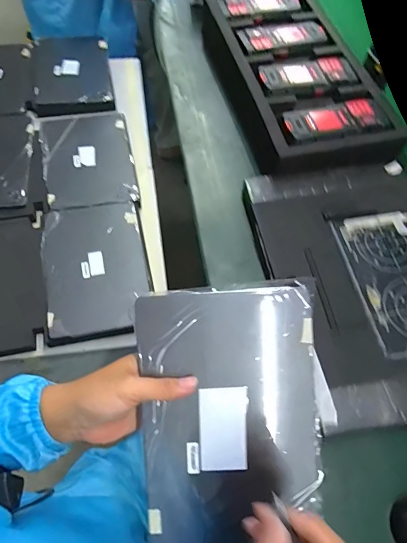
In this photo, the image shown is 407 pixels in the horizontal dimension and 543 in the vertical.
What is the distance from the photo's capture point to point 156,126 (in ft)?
4.527

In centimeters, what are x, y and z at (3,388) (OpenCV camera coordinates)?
(-18.9, 11.1, 32.7)

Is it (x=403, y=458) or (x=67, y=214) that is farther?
(x=67, y=214)

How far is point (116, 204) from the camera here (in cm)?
69.8

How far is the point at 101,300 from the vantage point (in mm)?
586

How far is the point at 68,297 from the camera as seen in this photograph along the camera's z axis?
23.11 inches

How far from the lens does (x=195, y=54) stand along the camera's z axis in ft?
2.682

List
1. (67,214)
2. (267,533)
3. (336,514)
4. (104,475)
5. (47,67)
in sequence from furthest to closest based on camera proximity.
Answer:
(47,67), (67,214), (104,475), (336,514), (267,533)

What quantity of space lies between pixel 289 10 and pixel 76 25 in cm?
66.7

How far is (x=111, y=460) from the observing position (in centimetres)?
53.8

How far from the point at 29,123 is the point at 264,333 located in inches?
27.85

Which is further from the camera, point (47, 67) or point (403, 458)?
point (47, 67)

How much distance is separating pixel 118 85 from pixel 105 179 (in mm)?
290

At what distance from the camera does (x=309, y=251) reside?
51.6 centimetres

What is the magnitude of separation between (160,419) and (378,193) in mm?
472

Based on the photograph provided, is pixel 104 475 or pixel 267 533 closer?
pixel 267 533

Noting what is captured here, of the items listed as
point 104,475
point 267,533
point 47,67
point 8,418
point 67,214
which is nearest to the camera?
point 267,533

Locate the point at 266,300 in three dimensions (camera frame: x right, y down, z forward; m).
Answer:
(0.059, 0.028, 0.344)

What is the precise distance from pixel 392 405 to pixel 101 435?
0.331 m

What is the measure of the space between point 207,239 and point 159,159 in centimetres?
121.5

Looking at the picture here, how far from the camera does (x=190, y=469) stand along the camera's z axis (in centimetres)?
33.8

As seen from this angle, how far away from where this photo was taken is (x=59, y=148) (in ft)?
2.453

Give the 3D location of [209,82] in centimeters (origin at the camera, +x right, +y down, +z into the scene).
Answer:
(1.1, -37.6, 76.7)
